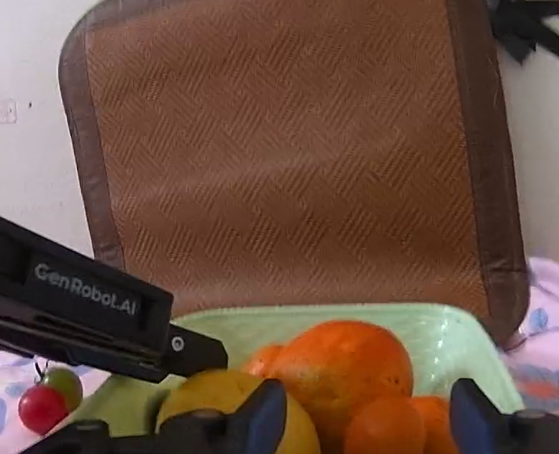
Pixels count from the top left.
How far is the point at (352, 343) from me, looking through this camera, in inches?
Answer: Roughly 9 in from the viewpoint.
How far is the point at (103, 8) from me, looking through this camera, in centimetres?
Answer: The camera is 47 cm from the point at (103, 8).
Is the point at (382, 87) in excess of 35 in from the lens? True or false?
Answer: False
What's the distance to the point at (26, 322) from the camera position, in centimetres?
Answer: It's roughly 14 cm from the lens.
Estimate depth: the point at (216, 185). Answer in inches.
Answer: 18 in from the camera.
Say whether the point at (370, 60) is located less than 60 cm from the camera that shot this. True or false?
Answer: True
